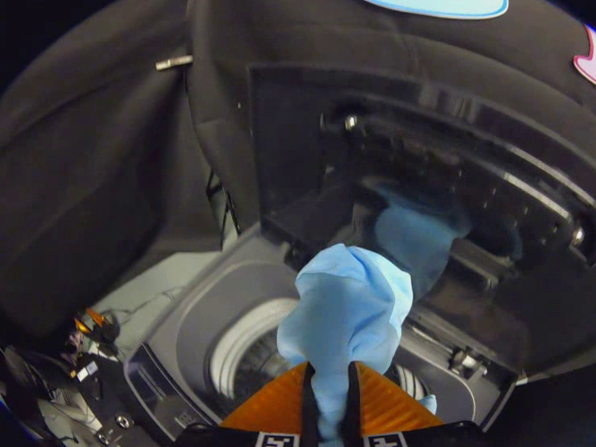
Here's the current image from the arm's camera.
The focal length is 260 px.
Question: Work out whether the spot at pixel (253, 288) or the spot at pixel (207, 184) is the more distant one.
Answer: The spot at pixel (207, 184), by depth.

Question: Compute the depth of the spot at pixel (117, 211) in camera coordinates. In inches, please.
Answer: It's 32.1 inches away.

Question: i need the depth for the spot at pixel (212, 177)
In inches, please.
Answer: Somewhere near 41.9 inches.

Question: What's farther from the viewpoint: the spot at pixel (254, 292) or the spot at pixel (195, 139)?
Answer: The spot at pixel (195, 139).

